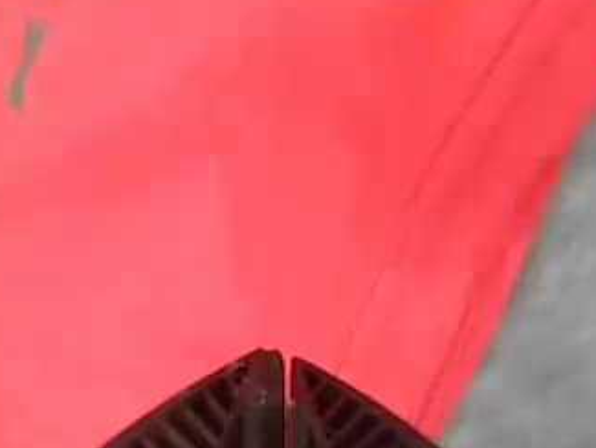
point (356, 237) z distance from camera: 17.1 cm
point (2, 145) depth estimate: 16.8 cm
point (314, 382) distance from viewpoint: 12.7 cm
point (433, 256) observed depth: 17.1 cm
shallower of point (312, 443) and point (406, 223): Point (312, 443)
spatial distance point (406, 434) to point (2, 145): 10.3 cm
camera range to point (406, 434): 11.0 cm
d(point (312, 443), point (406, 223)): 6.5 cm
